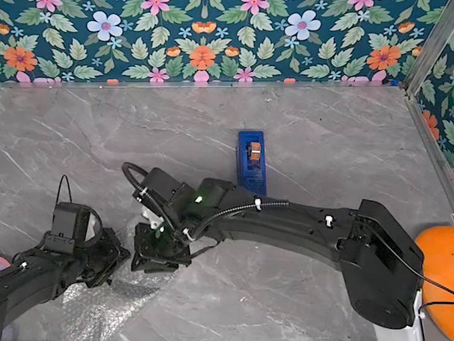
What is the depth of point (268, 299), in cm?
86.6
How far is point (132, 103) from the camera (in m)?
1.19
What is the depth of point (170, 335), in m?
0.82
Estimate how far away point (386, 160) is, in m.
1.07
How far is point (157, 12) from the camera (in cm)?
109.3
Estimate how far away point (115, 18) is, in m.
1.10
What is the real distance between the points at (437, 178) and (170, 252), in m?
0.70
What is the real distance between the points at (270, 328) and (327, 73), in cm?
71.5
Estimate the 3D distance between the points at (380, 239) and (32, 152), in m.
0.82
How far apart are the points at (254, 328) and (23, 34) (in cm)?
87.6
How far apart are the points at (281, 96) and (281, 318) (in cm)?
58.0
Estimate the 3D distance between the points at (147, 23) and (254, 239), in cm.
69.3
